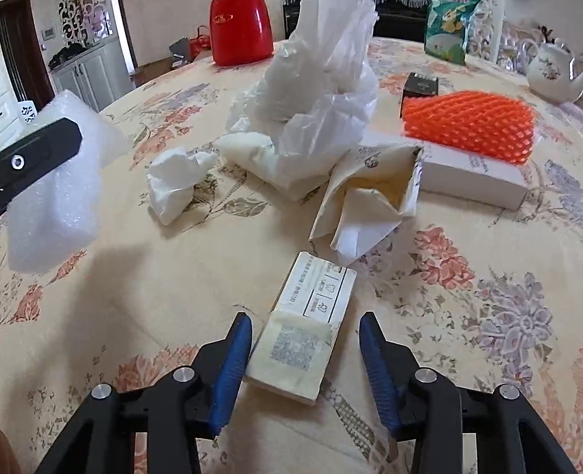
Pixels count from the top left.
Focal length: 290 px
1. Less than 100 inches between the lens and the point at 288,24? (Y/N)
Y
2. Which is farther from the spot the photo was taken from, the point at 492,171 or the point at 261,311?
point at 492,171
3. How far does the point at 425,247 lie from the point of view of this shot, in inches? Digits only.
6.3
